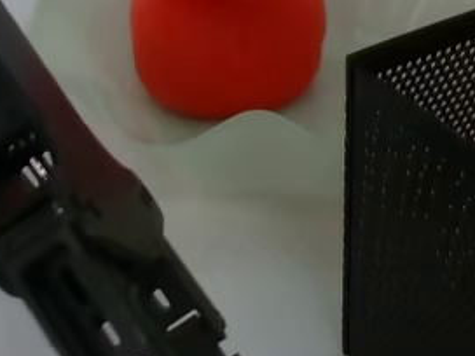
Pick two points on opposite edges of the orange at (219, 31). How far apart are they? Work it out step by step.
Physical span ≈ 8.2 cm
Endpoints: (131, 31), (325, 31)
Apparent span = 325 - 131 = 194 px
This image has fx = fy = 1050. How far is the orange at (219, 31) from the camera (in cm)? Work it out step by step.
Distance from the camera = focal length * physical span / apparent span = 1050 * 8.2 / 194 = 44.4 cm
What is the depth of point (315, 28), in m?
0.444
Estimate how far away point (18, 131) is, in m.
0.238
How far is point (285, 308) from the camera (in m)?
0.363
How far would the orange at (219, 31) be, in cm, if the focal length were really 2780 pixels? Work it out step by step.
Distance from the camera = focal length * physical span / apparent span = 2780 * 8.2 / 194 = 117.5 cm
